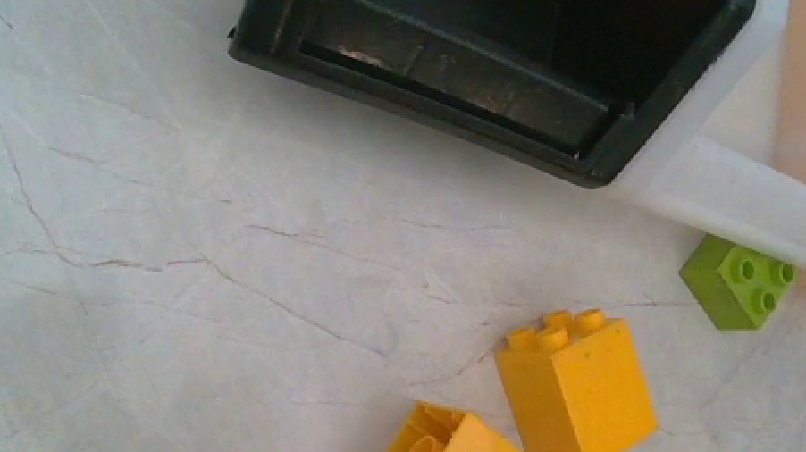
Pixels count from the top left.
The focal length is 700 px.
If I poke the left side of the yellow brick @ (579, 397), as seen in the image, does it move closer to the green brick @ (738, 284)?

Yes

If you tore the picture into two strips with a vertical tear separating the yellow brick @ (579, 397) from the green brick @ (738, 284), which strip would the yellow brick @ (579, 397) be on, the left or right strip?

Left

